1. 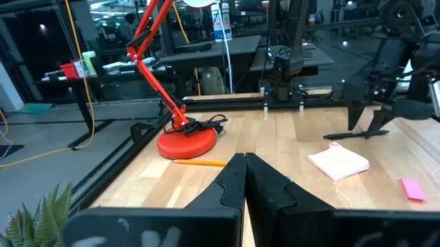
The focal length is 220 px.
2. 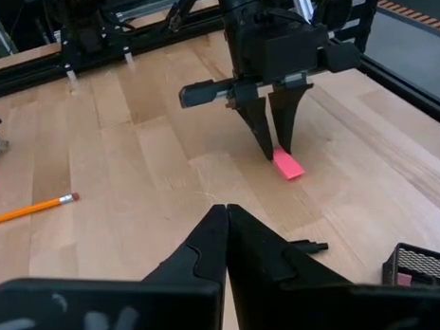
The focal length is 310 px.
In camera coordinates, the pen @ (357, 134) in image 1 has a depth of 50.7 centimetres.
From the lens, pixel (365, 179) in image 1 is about 38.4 centimetres away.
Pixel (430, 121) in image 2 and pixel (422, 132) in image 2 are 2.2 centimetres apart.
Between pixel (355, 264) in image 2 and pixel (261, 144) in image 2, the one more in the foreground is pixel (355, 264) in image 2.
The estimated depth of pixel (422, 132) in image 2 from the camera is 36.9 centimetres.
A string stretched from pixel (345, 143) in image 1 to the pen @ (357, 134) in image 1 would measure 4.3 centimetres.
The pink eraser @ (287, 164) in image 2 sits 34.4 centimetres from the camera.
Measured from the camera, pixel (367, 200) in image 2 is 31.0 centimetres away.
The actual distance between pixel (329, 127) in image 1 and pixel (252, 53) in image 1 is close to 58.9 centimetres.
